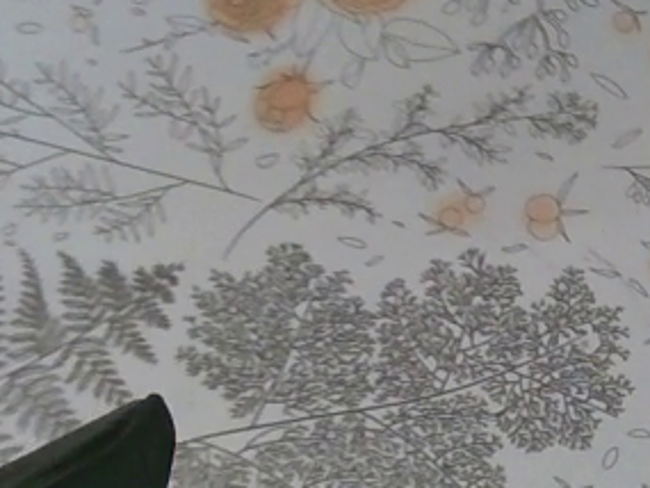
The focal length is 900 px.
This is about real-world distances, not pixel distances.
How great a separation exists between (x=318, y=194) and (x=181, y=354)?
2.68 inches

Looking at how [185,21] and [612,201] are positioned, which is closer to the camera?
[612,201]

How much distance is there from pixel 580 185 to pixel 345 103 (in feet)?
0.270

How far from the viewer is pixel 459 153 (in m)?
0.296

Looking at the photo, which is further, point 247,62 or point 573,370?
point 247,62

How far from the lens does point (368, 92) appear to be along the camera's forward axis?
303 mm

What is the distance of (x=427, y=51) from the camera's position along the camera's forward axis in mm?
303

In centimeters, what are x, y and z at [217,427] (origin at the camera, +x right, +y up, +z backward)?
(-3.4, -5.9, -29.2)

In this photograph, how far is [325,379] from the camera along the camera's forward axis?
29.0 centimetres

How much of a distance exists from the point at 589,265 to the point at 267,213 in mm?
107

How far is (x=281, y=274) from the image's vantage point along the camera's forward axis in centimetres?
29.8

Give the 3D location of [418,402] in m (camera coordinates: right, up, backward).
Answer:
(0.030, -0.051, -0.285)

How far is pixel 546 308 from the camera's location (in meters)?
0.285

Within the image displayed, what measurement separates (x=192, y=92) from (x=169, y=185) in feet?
0.106

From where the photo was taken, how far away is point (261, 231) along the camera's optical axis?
0.301m

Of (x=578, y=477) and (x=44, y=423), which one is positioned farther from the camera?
(x=44, y=423)

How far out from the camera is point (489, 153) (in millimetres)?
295

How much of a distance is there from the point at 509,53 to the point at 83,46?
0.142m

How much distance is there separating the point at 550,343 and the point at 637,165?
2.60 inches

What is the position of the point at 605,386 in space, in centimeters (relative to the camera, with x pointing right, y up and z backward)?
(9.0, -4.6, -27.8)

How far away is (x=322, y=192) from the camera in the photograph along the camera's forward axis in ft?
0.985
